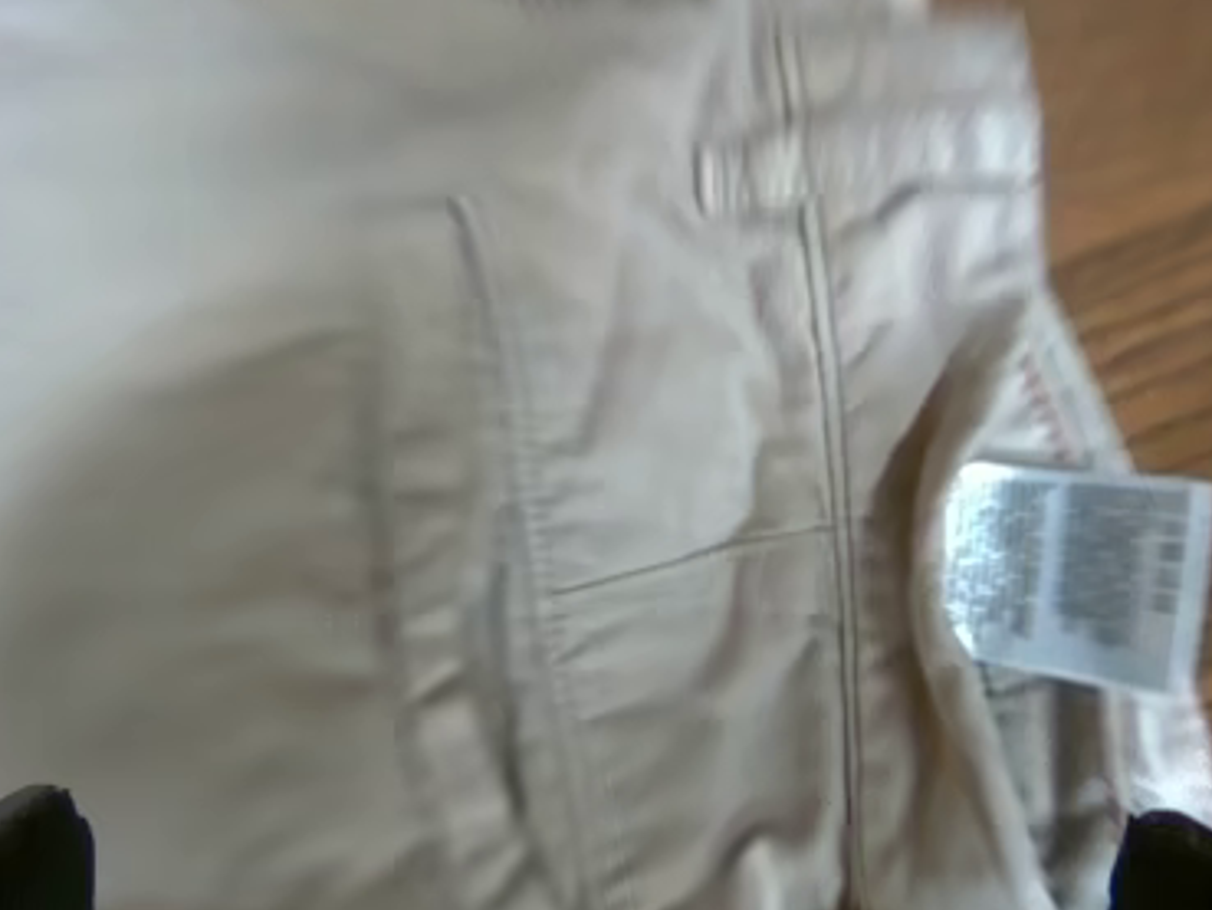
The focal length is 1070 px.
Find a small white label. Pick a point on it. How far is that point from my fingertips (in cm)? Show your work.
Where the fingertips would meet: at (599, 851), depth ≈ 9.5 cm
Small white label: at (1075, 589), depth ≈ 23.4 cm
Forward = object depth - fingertip depth = 23.4 - 9.5 = 13.9 cm
Right of the fingertips ≈ 10.3 cm
Down from the fingertips ≈ -0.8 cm
Distance = √(forward² + right² + down²) = √(13.9² + 10.3² + (-0.8)²) = 17.3 cm
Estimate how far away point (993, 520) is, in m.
0.241
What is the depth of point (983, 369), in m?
0.243
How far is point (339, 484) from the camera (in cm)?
23.0
